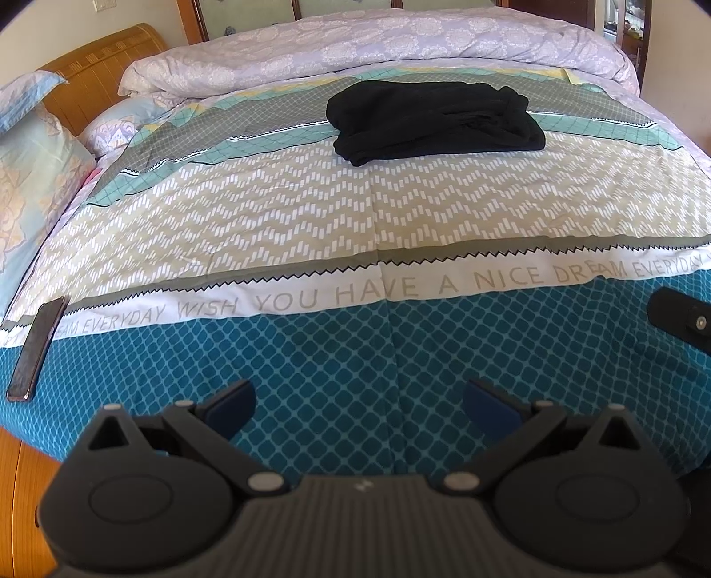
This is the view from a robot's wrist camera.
[request] distance from camera to the spot at (343, 362)? Round it.
[reply] It's about 22 cm away.
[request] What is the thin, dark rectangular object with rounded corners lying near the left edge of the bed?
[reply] It is a smartphone.
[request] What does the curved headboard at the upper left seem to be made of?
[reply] It seems to be made of wood.
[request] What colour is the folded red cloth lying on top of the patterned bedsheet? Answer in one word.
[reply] Black
